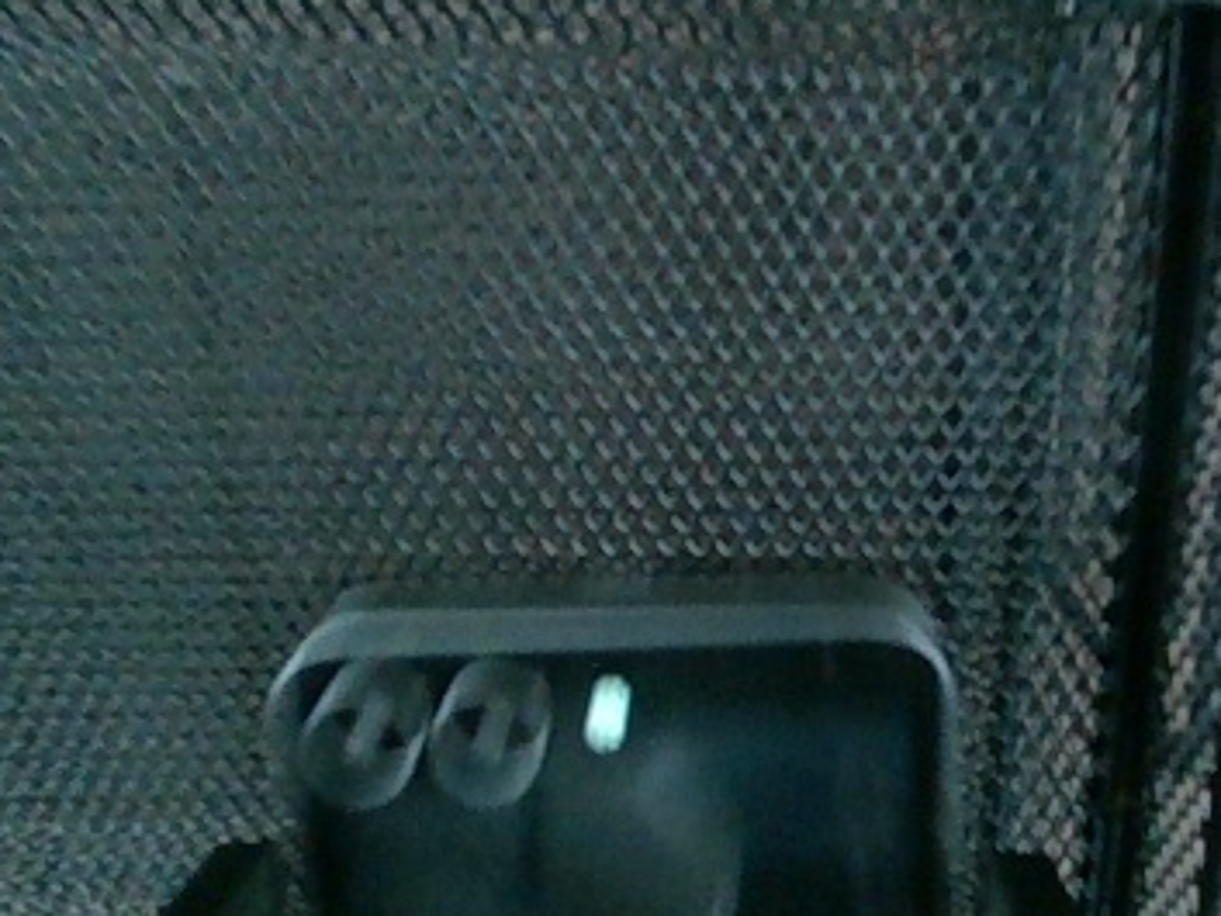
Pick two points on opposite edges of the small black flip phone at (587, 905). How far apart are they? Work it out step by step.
True size ≈ 6.8 cm
Edges: (316, 905), (946, 905)
Size in pixels = 946 - 316 = 630 px
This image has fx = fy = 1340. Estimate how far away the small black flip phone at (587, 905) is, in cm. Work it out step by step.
Distance = focal length · true size / size in pixels = 1340 · 6.8 / 630 = 14.5 cm
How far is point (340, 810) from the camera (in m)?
0.139
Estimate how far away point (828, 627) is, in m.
0.141
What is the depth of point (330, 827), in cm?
13.9
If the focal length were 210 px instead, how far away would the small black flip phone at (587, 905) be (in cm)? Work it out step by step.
Distance = focal length · true size / size in pixels = 210 · 6.8 / 630 = 2.3 cm
